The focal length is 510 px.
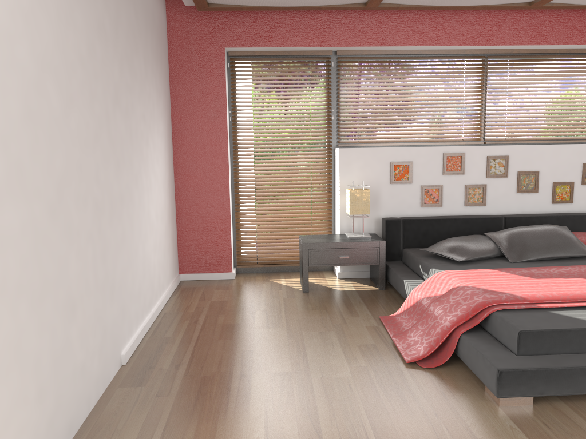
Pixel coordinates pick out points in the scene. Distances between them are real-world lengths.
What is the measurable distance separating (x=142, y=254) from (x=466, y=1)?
10.4 feet

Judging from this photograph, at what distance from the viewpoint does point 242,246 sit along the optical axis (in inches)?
193

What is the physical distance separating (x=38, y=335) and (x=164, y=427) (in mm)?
710

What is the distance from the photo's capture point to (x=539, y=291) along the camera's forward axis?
9.55 feet

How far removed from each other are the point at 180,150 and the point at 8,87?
2.92 metres

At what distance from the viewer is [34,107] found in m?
1.86

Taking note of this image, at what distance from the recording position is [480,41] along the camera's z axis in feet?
15.1

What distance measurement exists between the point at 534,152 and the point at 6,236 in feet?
14.5

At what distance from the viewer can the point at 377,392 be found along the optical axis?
2.49 metres

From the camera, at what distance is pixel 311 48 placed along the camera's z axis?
4583mm

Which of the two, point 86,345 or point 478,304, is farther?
point 478,304

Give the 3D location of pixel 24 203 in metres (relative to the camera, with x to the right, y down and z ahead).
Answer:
(-0.94, -0.06, 1.77)

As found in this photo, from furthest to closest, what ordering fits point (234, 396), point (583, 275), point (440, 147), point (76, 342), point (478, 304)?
point (440, 147) → point (583, 275) → point (478, 304) → point (234, 396) → point (76, 342)

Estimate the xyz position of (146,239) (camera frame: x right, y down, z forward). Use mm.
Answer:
(-1016, 141, 3511)

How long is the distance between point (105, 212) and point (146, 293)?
101 cm

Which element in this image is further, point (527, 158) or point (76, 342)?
point (527, 158)

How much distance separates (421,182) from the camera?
465 cm

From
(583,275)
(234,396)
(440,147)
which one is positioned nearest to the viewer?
(234,396)

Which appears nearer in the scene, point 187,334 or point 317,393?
point 317,393

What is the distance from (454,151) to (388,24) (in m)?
1.29

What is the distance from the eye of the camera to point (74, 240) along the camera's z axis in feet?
7.25

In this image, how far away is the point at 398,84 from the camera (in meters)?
4.79

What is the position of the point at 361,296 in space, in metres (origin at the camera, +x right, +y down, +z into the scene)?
(0.56, 0.63, 4.13)
